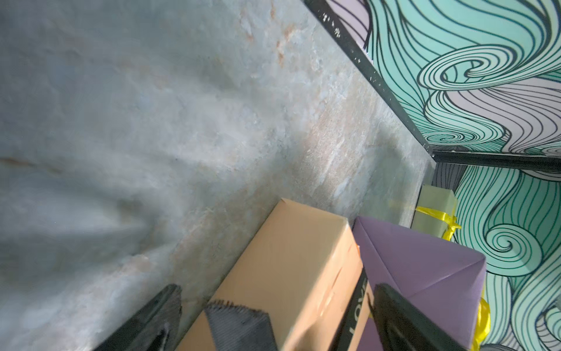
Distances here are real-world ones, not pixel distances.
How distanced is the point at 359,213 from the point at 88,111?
0.28 metres

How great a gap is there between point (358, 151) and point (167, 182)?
21.8cm

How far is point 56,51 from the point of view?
74 mm

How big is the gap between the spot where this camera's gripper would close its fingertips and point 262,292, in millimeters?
23

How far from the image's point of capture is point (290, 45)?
0.15 metres

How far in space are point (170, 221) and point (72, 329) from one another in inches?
2.25

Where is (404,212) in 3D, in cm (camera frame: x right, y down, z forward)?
(28.2, 6.8, 43.4)

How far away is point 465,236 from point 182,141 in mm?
850

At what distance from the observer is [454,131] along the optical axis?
0.48 m

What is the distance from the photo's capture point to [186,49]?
0.340ft

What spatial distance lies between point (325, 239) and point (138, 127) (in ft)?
0.37

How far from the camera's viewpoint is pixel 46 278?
80mm

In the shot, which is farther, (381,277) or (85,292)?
(381,277)

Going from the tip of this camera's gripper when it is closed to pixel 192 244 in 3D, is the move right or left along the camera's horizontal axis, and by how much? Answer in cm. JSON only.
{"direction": "left", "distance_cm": 5.1}

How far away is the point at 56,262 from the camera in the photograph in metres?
0.08

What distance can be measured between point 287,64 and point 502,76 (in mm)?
335

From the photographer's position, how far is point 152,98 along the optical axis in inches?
3.78

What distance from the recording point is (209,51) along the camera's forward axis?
0.366ft

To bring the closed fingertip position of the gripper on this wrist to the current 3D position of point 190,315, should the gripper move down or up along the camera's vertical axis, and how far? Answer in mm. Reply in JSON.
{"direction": "down", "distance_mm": 31}

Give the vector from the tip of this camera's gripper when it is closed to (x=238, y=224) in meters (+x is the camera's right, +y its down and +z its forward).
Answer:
(-0.027, -0.020, 0.044)

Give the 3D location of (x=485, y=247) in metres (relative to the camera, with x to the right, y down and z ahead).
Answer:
(0.629, 0.192, 0.589)

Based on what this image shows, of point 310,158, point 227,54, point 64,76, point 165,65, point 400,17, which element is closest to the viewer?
point 64,76

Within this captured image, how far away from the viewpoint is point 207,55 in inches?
4.37

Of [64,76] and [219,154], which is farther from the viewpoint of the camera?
[219,154]

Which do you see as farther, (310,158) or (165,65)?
(310,158)

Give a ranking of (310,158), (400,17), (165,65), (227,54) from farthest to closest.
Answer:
1. (400,17)
2. (310,158)
3. (227,54)
4. (165,65)

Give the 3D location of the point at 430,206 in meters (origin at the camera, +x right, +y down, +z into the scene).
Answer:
(0.393, 0.066, 0.501)
